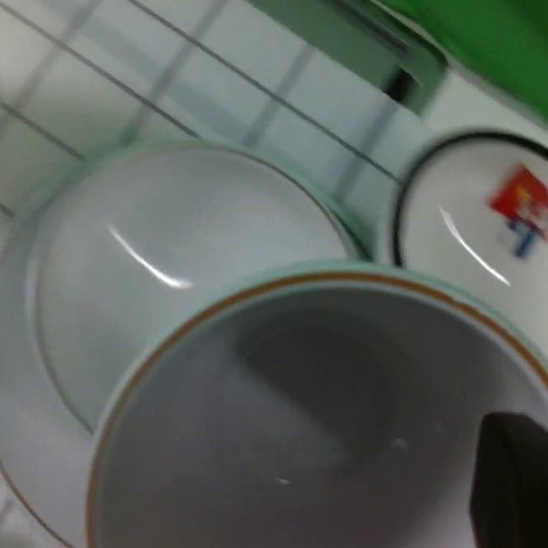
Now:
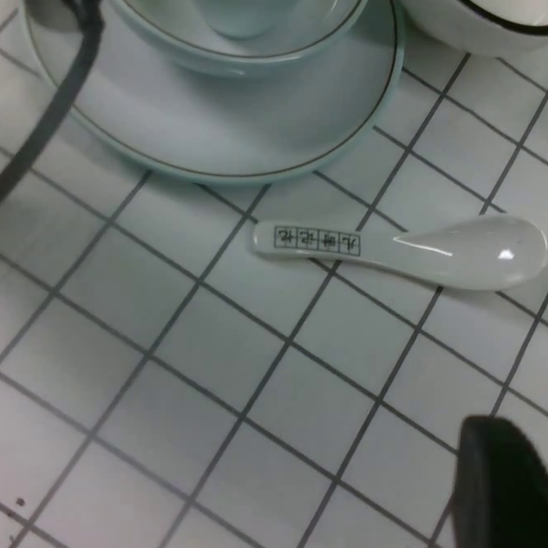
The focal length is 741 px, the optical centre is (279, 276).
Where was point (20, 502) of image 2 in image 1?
out of view
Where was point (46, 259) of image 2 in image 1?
out of view
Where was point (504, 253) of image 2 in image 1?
out of view
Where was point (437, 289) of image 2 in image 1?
out of view
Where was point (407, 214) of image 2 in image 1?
out of view
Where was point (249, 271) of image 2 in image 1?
out of view
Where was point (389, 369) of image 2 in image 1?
out of view
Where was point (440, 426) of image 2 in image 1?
out of view
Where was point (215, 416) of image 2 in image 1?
out of view
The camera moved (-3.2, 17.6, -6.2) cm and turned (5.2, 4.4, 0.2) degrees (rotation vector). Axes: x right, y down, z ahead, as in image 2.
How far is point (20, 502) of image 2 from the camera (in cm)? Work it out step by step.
Same point in image 1: out of view, so can't triangulate
Estimated depth: about 28.0 cm
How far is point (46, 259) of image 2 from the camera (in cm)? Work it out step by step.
Same point in image 1: out of view, so can't triangulate
Estimated depth: about 30.9 cm
